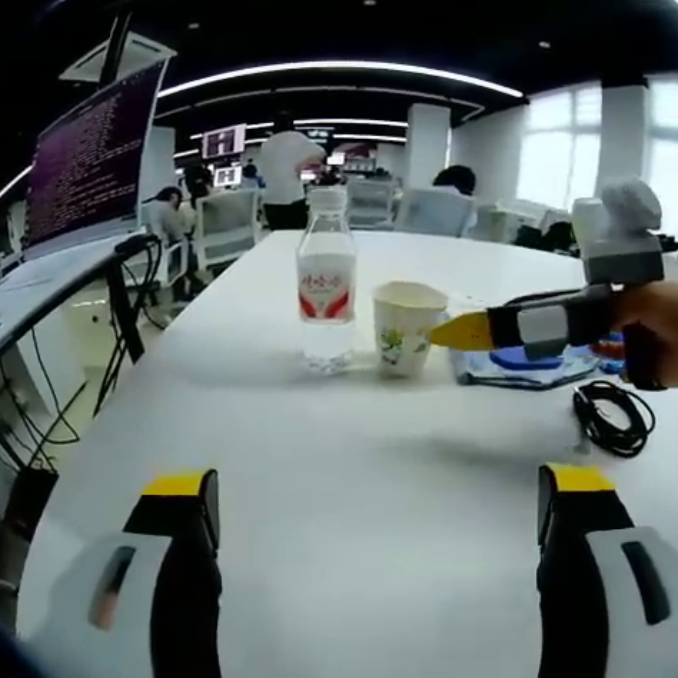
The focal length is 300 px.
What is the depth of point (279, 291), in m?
0.493
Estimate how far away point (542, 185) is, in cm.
319.2
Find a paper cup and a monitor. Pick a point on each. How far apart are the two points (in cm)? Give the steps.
Paper cup: pixel (406, 306), depth ≈ 26.9 cm
Monitor: pixel (219, 142), depth ≈ 240.2 cm
Difference across the image ≈ 267.1 cm
Depth difference = 240.2 - 26.9 = 213.3 cm
Total distance = √(difference across the image² + depth difference²) = √(267.1² + 213.3²) = 341.8 cm
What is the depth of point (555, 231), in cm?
214.4
